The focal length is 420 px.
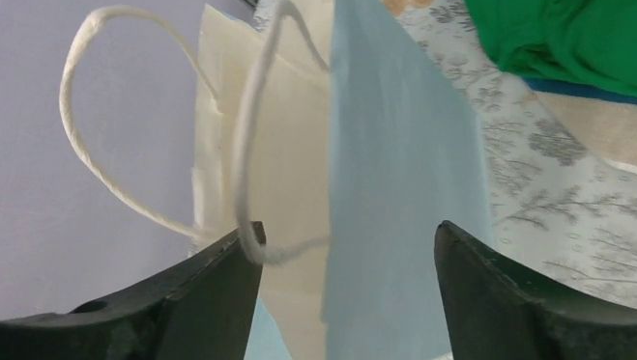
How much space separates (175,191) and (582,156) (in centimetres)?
52.5

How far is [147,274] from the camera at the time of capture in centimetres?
61.3

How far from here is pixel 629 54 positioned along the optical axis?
272 mm

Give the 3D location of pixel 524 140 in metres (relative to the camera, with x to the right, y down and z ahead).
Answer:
(0.196, -0.038, 0.383)

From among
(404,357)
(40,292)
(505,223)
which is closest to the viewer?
(404,357)

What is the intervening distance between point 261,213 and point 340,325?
6.0cm

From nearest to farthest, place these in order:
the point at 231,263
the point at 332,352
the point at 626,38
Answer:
1. the point at 231,263
2. the point at 332,352
3. the point at 626,38

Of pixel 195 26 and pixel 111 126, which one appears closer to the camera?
pixel 111 126

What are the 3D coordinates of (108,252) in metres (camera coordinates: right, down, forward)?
(-0.274, 0.095, 0.567)

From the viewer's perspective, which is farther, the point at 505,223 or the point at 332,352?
the point at 505,223

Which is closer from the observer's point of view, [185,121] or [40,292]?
[40,292]

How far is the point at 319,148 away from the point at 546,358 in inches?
5.32

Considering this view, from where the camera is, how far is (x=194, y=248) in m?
0.64

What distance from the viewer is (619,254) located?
0.32 metres

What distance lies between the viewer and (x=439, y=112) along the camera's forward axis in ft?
0.98

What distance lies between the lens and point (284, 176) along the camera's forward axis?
192 millimetres

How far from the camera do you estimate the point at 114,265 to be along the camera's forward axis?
57.4 cm

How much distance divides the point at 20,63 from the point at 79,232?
203 mm

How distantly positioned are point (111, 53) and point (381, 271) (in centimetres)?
48.4

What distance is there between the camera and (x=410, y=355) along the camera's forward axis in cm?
21.8

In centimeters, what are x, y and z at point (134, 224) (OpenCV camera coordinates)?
(-24.9, 6.1, 58.9)

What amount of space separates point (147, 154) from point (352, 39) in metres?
0.46

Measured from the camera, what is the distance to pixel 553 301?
0.07 meters
